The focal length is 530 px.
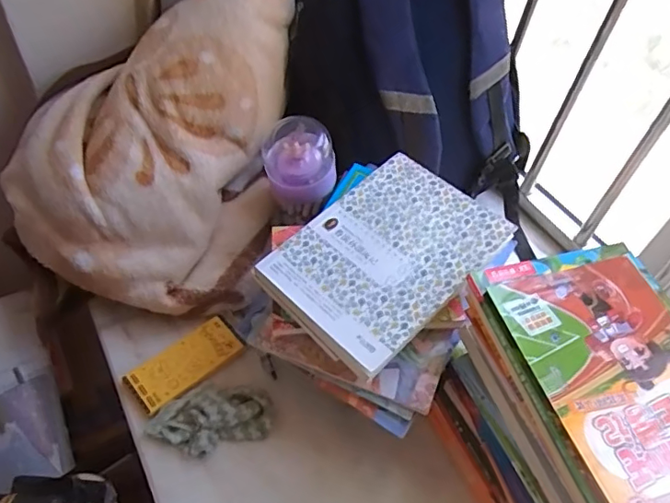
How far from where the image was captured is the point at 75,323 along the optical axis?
813 millimetres

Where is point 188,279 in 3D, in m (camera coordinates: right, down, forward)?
(-0.180, 0.034, 0.644)

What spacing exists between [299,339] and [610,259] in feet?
1.002

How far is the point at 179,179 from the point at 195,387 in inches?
9.73

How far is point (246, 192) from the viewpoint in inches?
27.42

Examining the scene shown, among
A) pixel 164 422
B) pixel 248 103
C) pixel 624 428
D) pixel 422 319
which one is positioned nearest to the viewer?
pixel 624 428

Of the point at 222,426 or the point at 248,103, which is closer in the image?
the point at 222,426

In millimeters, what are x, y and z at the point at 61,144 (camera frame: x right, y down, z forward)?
(-322, -126, 608)

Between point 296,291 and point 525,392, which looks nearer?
point 525,392

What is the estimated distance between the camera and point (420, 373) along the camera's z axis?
20.87 inches

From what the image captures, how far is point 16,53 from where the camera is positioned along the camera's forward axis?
79.1cm

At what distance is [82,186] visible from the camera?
0.606 m

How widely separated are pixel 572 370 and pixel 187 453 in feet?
1.280

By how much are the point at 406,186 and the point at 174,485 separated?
1.325 feet

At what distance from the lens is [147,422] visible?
23.19 inches

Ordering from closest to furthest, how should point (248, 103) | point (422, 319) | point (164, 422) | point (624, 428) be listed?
point (624, 428)
point (422, 319)
point (164, 422)
point (248, 103)

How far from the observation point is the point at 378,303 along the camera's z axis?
1.672ft

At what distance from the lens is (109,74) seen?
650 millimetres

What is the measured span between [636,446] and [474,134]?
0.428m

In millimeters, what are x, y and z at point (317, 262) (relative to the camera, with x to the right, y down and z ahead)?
(-18, 11, 533)

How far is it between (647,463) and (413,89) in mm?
451

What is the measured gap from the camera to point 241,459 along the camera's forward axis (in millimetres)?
581

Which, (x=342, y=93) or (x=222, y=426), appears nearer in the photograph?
(x=222, y=426)
